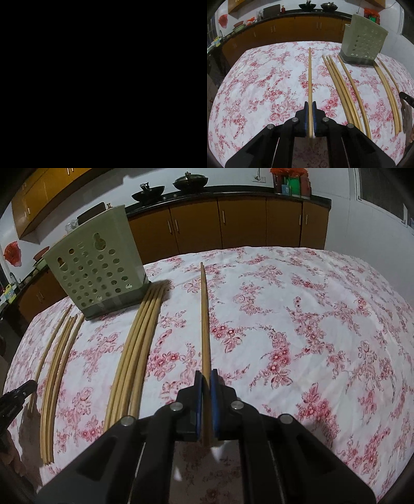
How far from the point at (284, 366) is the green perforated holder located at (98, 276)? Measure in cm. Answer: 24.3 cm
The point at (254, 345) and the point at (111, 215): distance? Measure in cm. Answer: 20.6 cm
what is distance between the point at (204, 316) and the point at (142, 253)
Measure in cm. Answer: 132.1 cm
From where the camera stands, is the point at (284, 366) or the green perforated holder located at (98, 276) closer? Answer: the point at (284, 366)
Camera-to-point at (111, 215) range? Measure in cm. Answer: 11.2 cm
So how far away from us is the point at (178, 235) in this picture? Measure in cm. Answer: 108.5 cm
